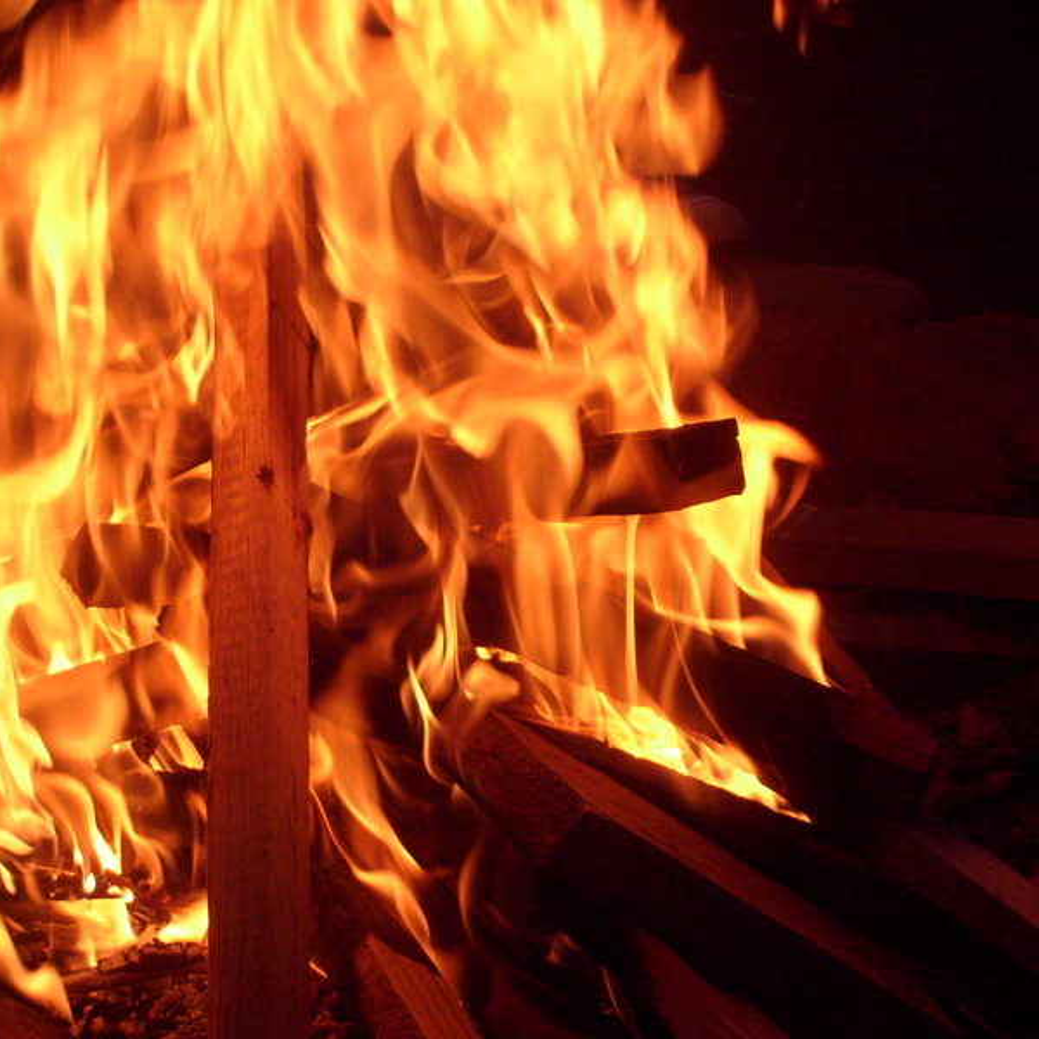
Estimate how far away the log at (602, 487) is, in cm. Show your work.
Edge pixels: (367, 485), (742, 458)
Actual size: about 29.5 cm
Size in the image = sqrt((742 - 367)^2 + (485 - 458)^2) = 376 px
Focal length: about 3240 px
Depth = focal length * actual size / size in the image = 3240 * 29.5 / 376 = 254.2 cm
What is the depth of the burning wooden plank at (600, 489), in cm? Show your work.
Edge pixels: (368, 490), (743, 464)
Actual size: about 29.5 cm
Size in the image = sqrt((743 - 368)^2 + (490 - 464)^2) = 376 px
Depth = focal length * actual size / size in the image = 3240 * 29.5 / 376 = 254.2 cm
